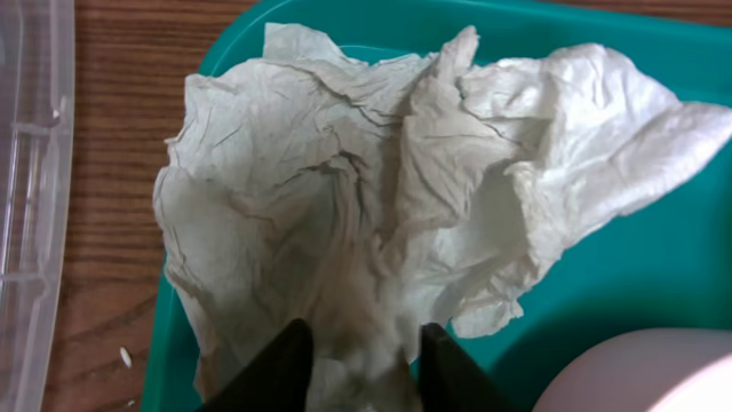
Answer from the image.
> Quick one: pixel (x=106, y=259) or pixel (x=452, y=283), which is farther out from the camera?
pixel (x=106, y=259)
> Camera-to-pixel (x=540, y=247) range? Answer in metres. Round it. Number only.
0.07
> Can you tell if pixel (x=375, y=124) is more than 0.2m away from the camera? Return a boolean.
false
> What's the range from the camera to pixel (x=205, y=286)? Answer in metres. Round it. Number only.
0.09
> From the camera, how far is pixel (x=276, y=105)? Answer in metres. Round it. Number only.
0.10
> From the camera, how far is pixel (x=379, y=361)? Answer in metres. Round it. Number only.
0.09
